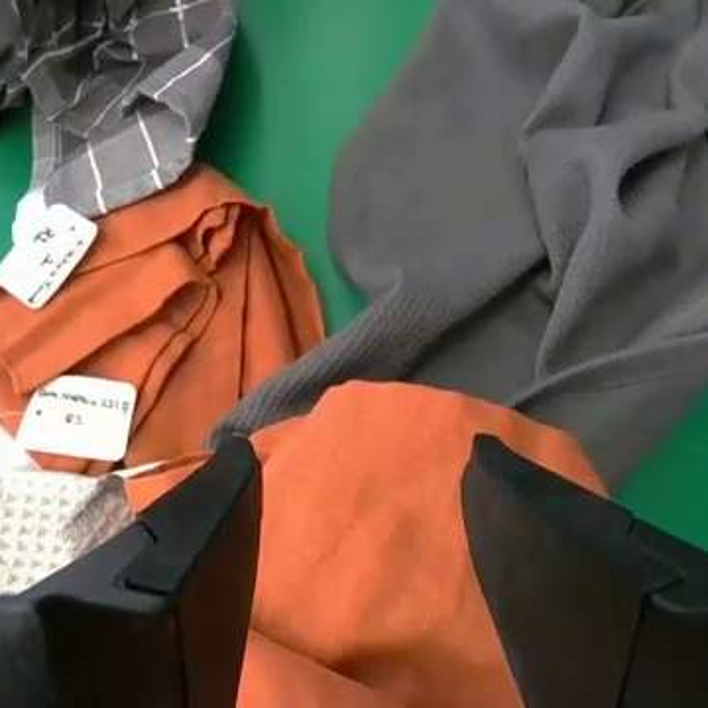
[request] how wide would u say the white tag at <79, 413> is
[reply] 4.9 cm
